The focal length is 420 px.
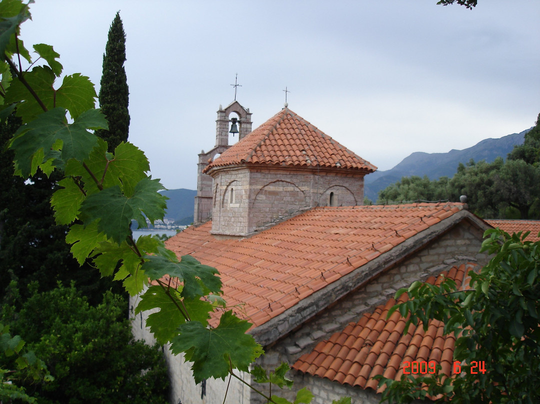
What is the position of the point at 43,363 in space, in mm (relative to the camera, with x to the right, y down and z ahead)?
(-1891, 1349, 3531)

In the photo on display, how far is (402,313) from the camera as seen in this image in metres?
3.43

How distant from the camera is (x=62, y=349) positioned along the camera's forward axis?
8.38m

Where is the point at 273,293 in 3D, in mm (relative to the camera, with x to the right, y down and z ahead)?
(51, 1422, 6602)

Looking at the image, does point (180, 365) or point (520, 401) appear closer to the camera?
point (520, 401)

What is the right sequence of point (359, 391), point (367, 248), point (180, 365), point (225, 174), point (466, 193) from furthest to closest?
point (466, 193) > point (225, 174) > point (180, 365) > point (367, 248) > point (359, 391)

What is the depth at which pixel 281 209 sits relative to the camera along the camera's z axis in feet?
37.4

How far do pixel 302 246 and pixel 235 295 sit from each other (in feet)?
5.94

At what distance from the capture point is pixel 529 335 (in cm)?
318

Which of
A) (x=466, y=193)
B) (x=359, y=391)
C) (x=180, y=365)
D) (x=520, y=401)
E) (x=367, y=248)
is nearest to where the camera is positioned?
(x=520, y=401)

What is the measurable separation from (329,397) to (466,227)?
3612 millimetres

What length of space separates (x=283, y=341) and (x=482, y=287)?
3.40 metres

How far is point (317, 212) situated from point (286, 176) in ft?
4.64

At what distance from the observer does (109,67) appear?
15.9 meters

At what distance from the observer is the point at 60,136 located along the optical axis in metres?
1.03

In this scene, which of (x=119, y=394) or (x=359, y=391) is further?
(x=119, y=394)

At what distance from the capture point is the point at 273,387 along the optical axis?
18.2 ft

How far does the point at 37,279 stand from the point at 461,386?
47.1 feet

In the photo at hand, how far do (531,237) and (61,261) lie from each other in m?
15.6

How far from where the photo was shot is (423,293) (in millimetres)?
3455

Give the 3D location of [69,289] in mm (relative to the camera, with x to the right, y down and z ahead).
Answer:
(-4970, 2172, 10484)

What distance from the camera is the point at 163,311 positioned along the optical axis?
1301 mm

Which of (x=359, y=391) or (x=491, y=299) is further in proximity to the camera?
(x=359, y=391)
